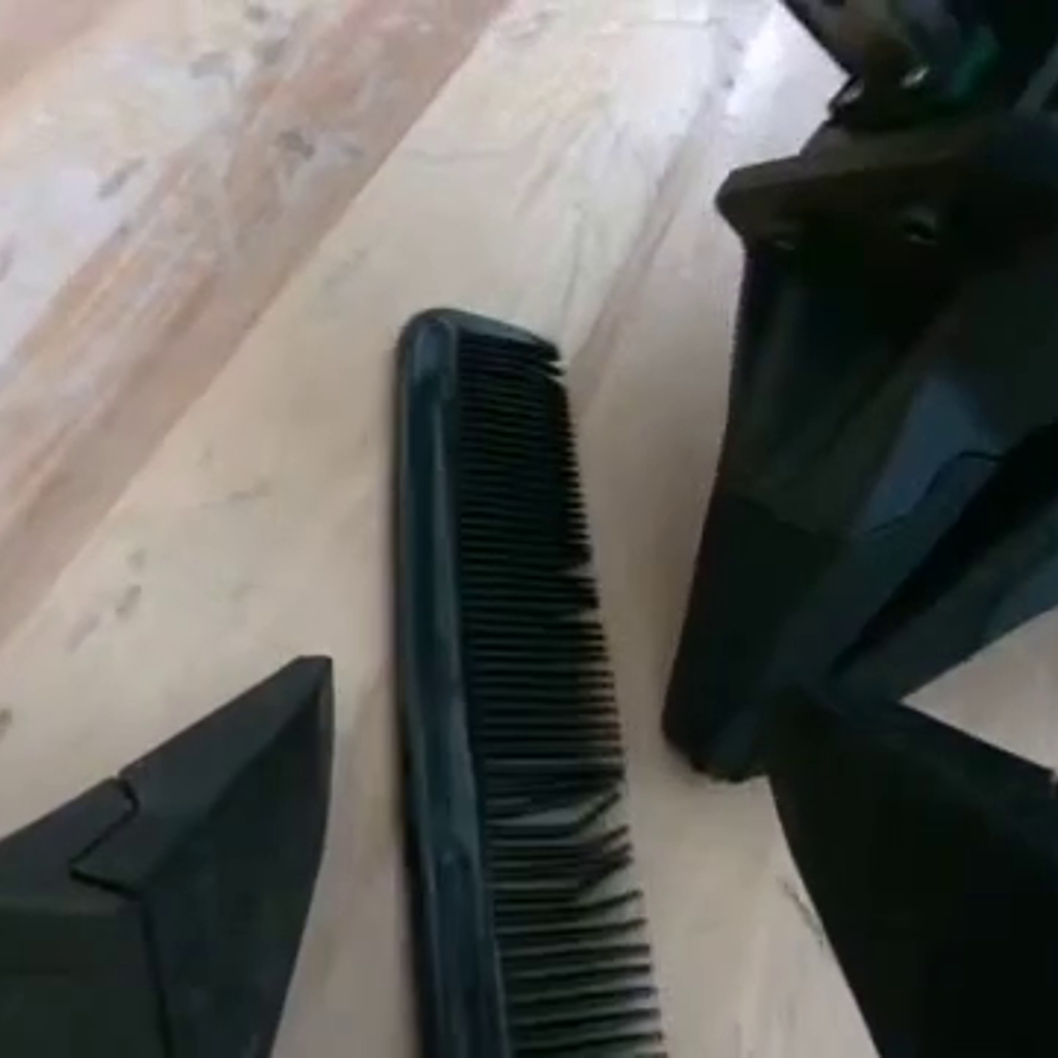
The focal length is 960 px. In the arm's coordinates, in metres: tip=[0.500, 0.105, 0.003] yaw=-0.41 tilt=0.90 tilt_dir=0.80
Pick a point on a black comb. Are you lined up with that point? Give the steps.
Black comb: pixel (506, 677)
Where the gripper would land, going straight down: (510, 715)
Error right in the image ~ -0.001 m
Error up in the image ~ 0.005 m
Image right, in the arm's axes = (cos(yaw), sin(yaw)) = (cos(-0.41), sin(-0.41)) = (0.917, -0.399)
Image up, in the arm's axes = (-sin(yaw), cos(yaw)) = (0.399, 0.917)
Move = error right * image right + error up * image up = -0.001 * (0.917, -0.399) + 0.005 * (0.399, 0.917) = (0.001, 0.005) m
Target = tip + move = (0.500, 0.105) + (0.001, 0.005) = (0.501, 0.110) m
Length of the move = sqrt(0.001**2 + 0.005**2) = 0.005 m
Lined up (within 0.02 m)? 0.005 < 0.02, so yes
